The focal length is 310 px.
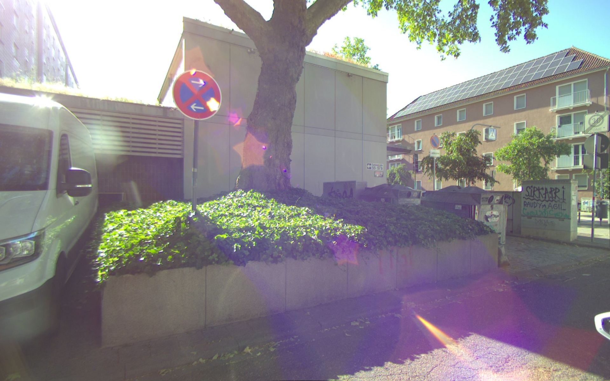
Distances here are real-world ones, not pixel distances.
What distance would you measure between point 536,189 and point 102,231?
12.2 metres

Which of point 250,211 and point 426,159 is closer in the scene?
point 250,211

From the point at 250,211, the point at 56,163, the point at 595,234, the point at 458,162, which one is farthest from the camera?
the point at 458,162

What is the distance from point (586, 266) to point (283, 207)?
263 inches

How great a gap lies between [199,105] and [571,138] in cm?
3682

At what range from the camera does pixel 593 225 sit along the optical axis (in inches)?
526

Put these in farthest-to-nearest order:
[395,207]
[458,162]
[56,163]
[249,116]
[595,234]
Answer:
[458,162], [595,234], [249,116], [395,207], [56,163]

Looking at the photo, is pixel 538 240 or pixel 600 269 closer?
pixel 600 269

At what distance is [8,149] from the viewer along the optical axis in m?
3.89

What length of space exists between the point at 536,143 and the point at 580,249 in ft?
63.2

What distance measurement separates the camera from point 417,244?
530 cm

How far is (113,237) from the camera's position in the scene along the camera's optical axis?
372cm

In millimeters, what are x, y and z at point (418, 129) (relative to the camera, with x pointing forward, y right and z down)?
(44487, 15826, -8686)

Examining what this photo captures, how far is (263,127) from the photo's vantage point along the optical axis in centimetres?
770

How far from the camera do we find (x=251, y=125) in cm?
788

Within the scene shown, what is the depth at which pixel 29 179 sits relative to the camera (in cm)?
316

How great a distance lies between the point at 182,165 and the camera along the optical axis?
36.5 feet

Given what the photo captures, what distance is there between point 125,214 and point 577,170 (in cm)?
3716

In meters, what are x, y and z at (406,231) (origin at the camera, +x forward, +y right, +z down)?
(5.15, 1.63, 0.62)

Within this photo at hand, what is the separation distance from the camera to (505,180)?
113 feet

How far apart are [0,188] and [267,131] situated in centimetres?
539

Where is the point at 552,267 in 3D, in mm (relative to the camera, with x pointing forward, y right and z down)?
(6693, 5232, 1535)
